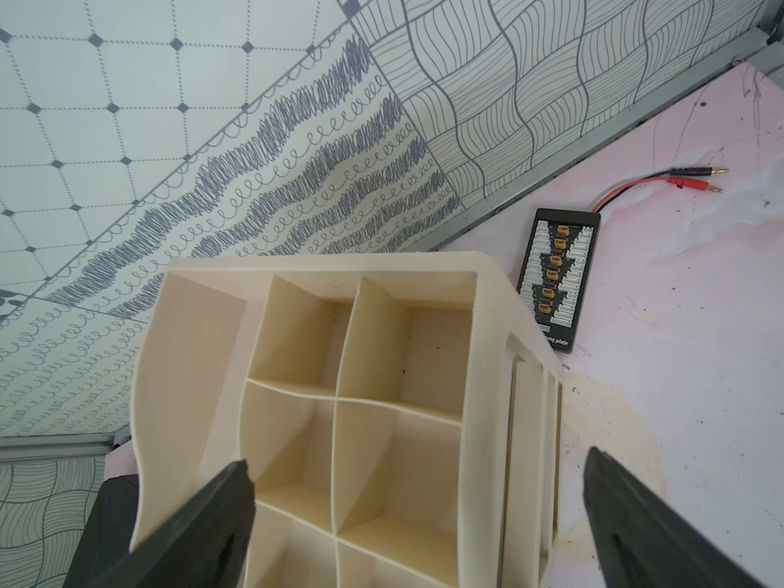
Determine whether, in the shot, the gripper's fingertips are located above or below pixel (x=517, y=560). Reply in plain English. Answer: The gripper's fingertips appear above pixel (x=517, y=560) in the shot.
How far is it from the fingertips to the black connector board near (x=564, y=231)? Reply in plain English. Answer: roughly 34.3 cm
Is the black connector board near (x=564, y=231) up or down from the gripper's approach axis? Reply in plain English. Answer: Shift down.
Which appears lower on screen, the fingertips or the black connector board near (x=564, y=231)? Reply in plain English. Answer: In the picture, the fingertips appear lower than the black connector board near (x=564, y=231).
